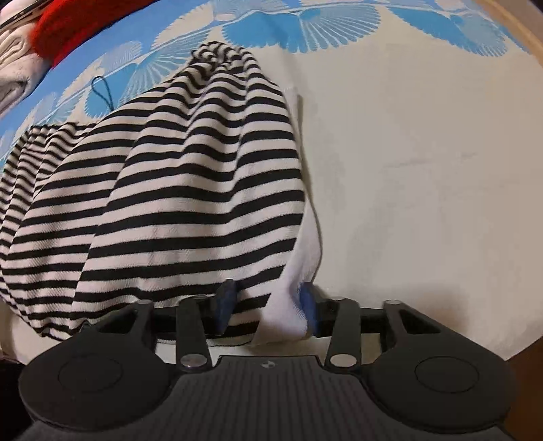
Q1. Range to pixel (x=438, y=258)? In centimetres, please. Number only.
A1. 16.8

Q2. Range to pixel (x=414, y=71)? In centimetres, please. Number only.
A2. 23.0

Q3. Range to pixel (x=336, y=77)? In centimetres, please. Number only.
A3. 24.3

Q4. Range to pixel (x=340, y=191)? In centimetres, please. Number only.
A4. 20.0

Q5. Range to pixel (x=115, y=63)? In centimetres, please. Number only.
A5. 38.9

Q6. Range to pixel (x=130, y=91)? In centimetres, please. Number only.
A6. 32.4

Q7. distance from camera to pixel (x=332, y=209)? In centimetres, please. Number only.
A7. 19.6

